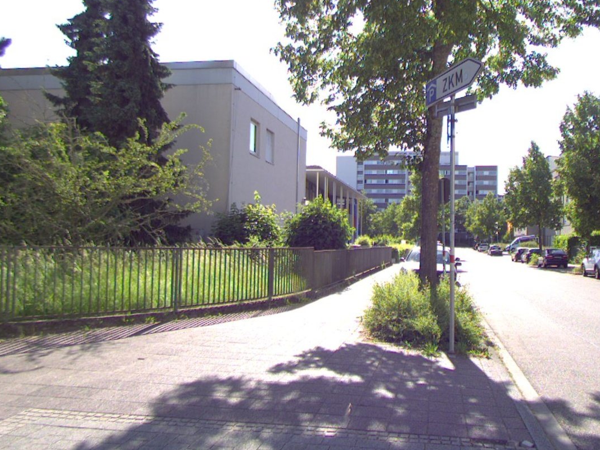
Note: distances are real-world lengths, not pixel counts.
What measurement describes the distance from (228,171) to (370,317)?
1415cm

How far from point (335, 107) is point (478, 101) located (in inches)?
178

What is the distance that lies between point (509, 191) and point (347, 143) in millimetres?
39863

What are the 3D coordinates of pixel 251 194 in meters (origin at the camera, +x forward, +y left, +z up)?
(24.44, 2.09, 1.27)

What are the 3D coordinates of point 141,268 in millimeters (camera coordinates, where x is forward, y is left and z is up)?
(11644, 3202, -850)

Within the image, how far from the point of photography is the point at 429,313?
26.9 feet

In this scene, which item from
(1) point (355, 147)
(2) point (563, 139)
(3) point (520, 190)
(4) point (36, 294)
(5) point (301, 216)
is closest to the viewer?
(4) point (36, 294)

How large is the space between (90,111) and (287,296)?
10848 mm

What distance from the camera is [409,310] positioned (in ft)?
27.6

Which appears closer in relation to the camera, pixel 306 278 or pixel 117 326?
pixel 117 326

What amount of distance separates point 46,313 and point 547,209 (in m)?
43.8

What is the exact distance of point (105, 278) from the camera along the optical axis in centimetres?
985

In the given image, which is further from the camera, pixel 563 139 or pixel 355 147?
pixel 563 139

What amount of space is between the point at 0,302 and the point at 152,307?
2.17 metres

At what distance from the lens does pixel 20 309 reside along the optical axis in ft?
28.4

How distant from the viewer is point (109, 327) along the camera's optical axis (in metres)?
8.66

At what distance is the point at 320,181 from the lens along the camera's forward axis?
52.7 meters

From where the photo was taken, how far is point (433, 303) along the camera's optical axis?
8680 millimetres

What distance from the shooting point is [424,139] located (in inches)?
411

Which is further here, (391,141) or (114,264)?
(391,141)

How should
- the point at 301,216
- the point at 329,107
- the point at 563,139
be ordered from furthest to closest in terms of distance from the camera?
the point at 563,139
the point at 301,216
the point at 329,107

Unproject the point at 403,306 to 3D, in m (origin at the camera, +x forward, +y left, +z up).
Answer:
(8.36, -1.57, -1.19)

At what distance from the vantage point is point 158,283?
34.7ft
